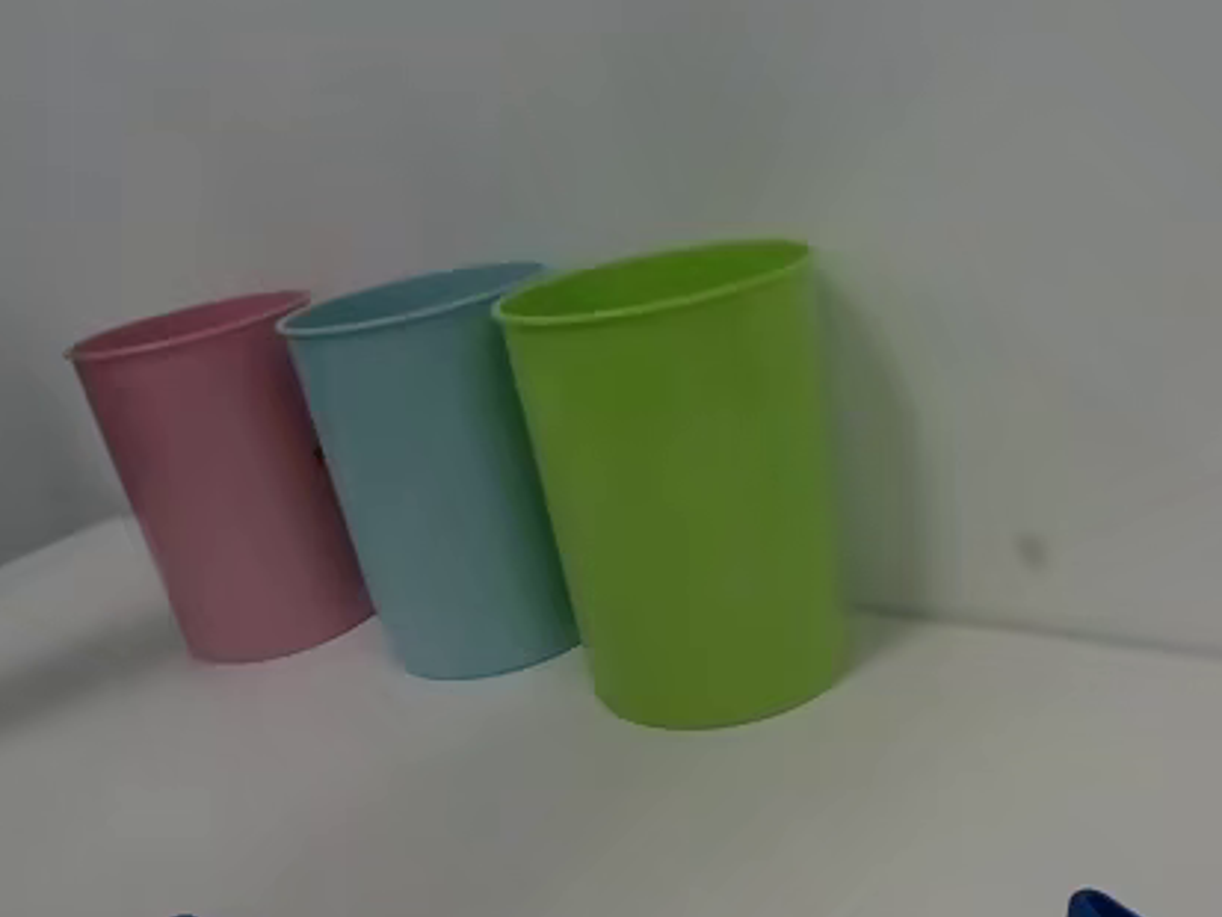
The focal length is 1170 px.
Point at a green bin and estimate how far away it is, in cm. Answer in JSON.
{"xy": [684, 445], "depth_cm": 51.9}
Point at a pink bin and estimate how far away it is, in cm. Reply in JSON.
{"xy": [214, 445], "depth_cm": 69.9}
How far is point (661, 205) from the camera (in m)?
0.621
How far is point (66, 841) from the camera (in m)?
0.616
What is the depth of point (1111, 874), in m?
0.443
